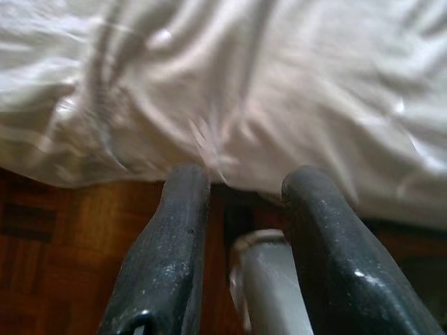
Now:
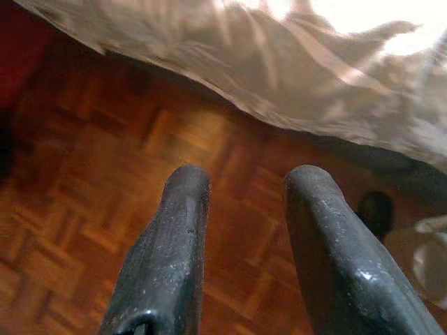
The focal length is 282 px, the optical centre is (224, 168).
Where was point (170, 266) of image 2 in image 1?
on the gripper
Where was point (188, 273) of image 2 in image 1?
on the gripper
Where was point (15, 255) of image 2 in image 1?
out of view
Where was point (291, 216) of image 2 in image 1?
on the gripper
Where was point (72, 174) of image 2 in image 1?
out of view
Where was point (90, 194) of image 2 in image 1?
out of view
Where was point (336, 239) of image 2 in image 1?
on the gripper
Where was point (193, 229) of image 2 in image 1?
on the gripper
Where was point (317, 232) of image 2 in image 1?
on the gripper
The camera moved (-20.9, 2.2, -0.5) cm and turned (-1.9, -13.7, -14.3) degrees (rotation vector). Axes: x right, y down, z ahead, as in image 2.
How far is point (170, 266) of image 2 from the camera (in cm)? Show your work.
Same point in image 1: it moves with the camera, so can't triangulate
Depth ≈ 5.6 cm
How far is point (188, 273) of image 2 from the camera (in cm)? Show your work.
Same point in image 1: it moves with the camera, so can't triangulate
Depth ≈ 5.7 cm
